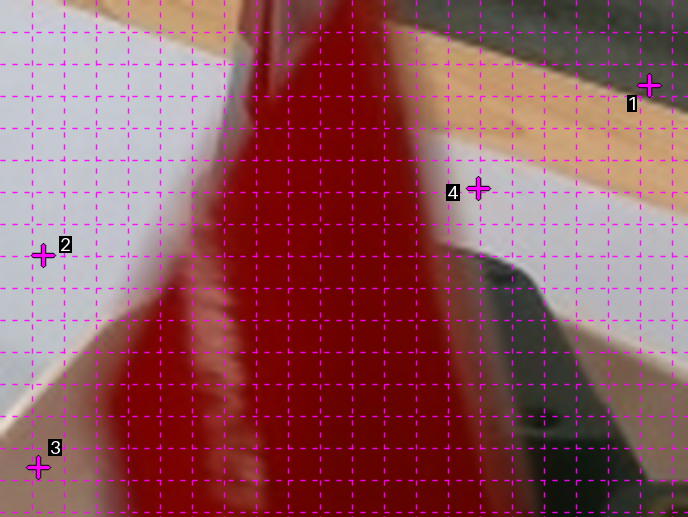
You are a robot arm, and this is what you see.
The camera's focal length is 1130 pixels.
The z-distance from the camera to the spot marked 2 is 33.1 cm.
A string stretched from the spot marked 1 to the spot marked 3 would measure 109.5 cm.
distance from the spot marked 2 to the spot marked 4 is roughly 13.1 cm
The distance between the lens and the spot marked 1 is 123.5 cm.
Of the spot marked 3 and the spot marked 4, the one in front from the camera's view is the spot marked 3.
